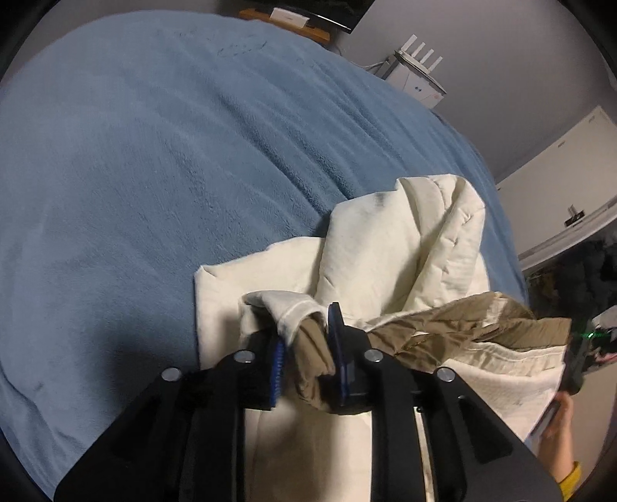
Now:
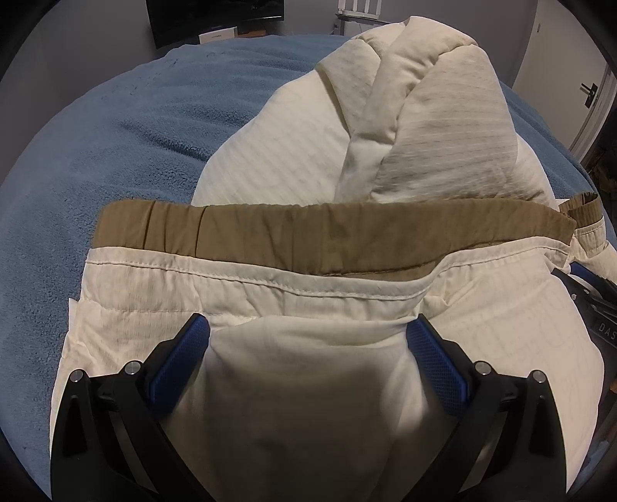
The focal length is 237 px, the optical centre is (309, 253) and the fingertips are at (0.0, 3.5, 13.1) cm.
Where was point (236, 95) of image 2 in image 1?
[326, 137]
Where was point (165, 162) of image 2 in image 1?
[277, 179]
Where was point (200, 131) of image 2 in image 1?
[303, 163]
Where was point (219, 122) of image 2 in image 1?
[316, 163]
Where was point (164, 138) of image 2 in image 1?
[273, 151]
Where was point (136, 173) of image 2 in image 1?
[253, 175]
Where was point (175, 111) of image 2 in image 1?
[279, 124]
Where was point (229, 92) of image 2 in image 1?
[320, 129]
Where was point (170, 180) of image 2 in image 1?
[291, 207]
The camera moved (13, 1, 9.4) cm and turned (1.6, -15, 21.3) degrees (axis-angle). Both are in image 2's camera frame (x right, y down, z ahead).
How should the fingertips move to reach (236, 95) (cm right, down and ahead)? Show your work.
Same point in image 1: (326, 137)
Lens distortion: too large to triangulate
Estimated depth ~ 22.0 cm
Right of the camera ~ -8.4 cm
Down from the camera ~ -18.2 cm
Offset = (right, down, depth) - fingertips = (-8.4, -18.2, 22.0) - (0.0, 3.5, 13.1) = (-8.4, -21.7, 8.9) cm
Is that point where the fingertips would close? no
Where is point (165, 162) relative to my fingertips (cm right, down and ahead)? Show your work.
Same point in image 1: (277, 179)
Lens distortion: too large to triangulate
Estimated depth ~ 16.9 cm
Right of the camera ~ -12.7 cm
Down from the camera ~ -8.0 cm
Offset = (right, down, depth) - fingertips = (-12.7, -8.0, 16.9) - (0.0, 3.5, 13.1) = (-12.7, -11.5, 3.8) cm
Is that point where the fingertips would close? no
